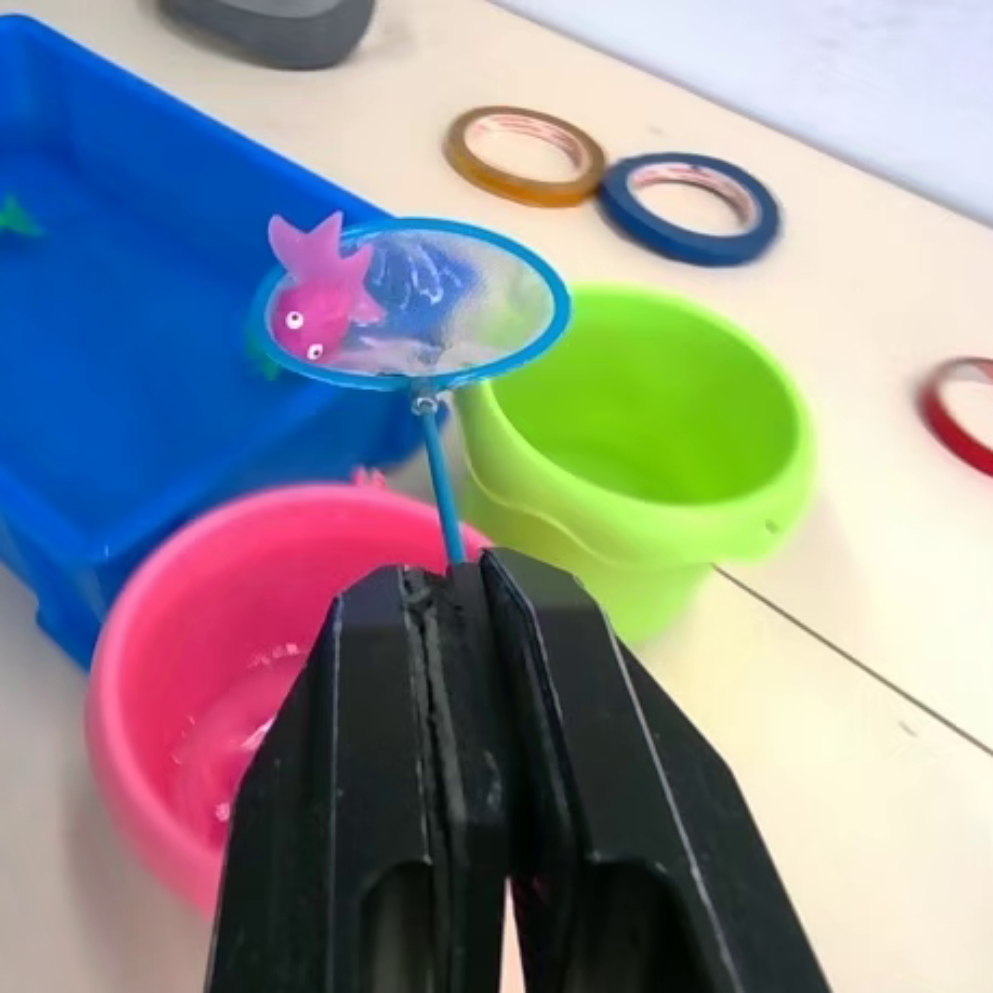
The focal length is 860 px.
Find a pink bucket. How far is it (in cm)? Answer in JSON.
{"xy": [202, 712], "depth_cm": 25.9}
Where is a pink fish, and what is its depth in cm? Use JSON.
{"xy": [327, 297], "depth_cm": 23.2}
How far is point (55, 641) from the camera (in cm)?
28.9
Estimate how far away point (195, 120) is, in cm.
38.8
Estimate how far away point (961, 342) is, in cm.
47.9
